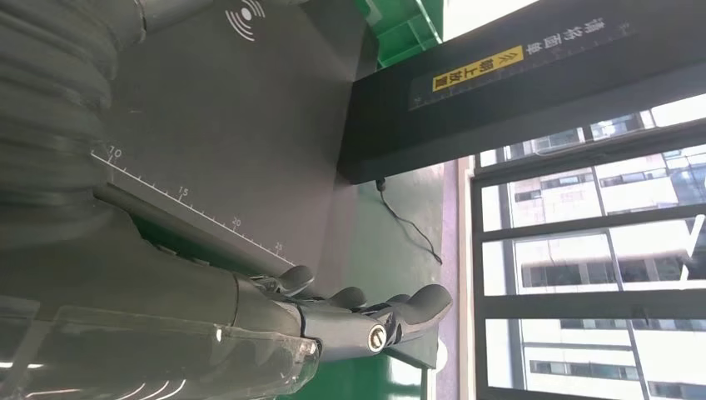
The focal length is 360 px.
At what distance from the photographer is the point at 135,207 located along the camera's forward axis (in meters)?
0.230

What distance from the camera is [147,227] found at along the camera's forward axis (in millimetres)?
241

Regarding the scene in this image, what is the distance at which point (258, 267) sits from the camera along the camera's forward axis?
0.978 feet

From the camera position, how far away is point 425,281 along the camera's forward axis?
24.38 inches
